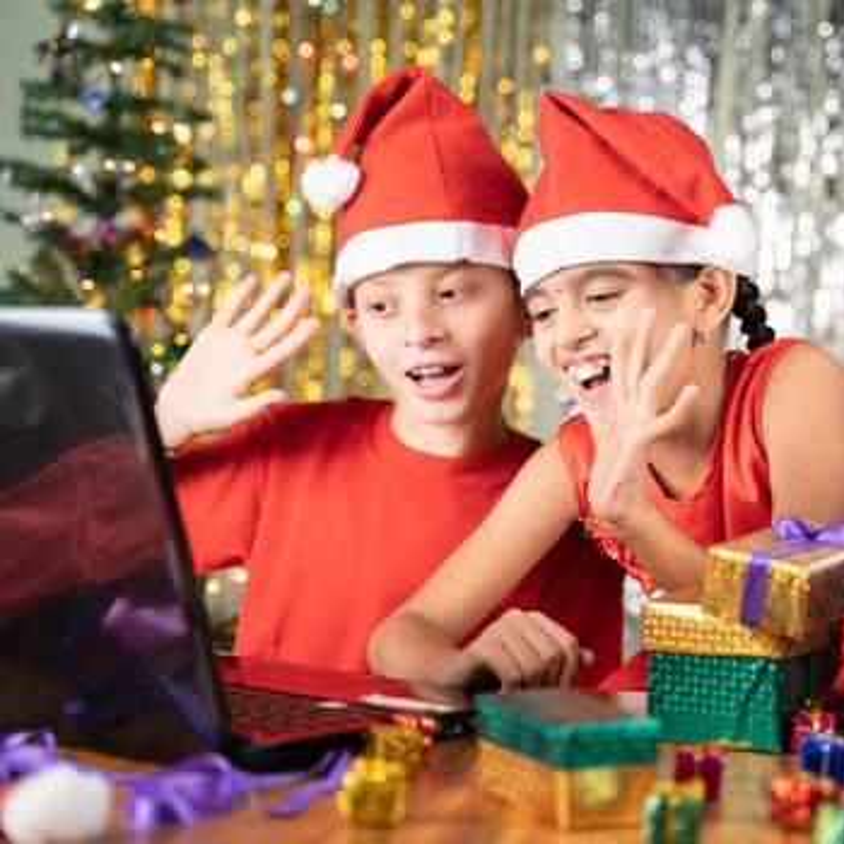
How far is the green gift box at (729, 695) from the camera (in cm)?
107.8
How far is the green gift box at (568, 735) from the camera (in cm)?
85.4
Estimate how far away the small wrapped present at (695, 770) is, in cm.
92.8
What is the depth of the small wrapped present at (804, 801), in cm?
86.8
